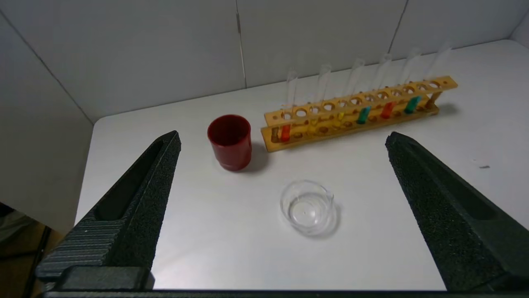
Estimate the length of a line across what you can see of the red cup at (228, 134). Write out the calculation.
Real size ≈ 11.1 cm
Opposite edges: (227, 114), (231, 170)
Size in the image = √((231 − 227)² + (170 − 114)²) = 56 px
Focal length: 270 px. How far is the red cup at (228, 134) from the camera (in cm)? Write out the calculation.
Distance = focal length × real size / size in the image = 270 × 11.1 / 56 = 53.5 cm
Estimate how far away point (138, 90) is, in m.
0.643
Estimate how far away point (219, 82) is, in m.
0.676
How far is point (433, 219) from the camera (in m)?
0.089
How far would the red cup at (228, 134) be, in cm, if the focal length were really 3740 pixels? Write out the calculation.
Distance = focal length × real size / size in the image = 3740 × 11.1 / 56 = 741.3 cm
